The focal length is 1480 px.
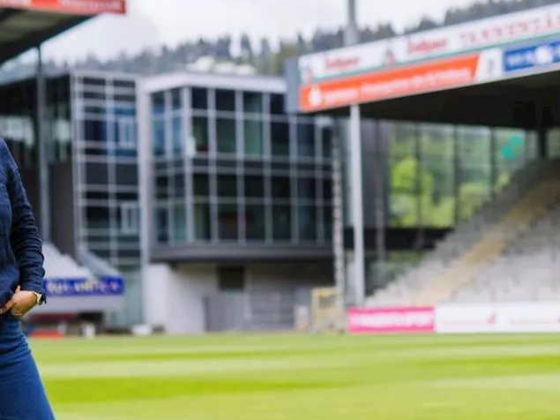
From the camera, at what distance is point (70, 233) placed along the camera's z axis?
2369 inches

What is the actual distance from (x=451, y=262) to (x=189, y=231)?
1194cm

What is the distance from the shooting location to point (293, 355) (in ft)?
97.9

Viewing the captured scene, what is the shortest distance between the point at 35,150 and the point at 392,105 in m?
16.8

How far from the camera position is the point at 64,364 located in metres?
27.7

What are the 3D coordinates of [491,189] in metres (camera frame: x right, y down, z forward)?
(9.14, -0.89, 64.54)

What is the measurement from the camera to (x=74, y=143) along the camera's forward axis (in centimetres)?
6010

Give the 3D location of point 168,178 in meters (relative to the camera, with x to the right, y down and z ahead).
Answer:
(-4.66, -1.30, 61.40)

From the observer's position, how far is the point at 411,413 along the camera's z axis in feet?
46.8

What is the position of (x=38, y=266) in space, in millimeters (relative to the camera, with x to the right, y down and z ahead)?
(-844, 199, 5129)

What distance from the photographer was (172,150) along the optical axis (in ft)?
200

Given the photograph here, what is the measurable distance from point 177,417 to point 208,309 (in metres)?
47.4

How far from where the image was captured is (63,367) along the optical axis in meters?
26.5

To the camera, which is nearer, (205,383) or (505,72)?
(205,383)

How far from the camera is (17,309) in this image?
4945 mm

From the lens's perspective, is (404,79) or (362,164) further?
(362,164)

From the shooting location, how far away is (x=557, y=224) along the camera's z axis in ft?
171

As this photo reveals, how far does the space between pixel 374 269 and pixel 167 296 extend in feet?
28.5

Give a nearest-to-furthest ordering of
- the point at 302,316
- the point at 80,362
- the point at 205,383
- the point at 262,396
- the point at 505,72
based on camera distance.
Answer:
the point at 262,396 → the point at 205,383 → the point at 80,362 → the point at 505,72 → the point at 302,316

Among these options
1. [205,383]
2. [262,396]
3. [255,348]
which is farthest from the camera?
[255,348]

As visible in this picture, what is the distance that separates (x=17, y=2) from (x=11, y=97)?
44.7 feet

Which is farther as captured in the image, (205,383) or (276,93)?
(276,93)

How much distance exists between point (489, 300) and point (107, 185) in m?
19.7
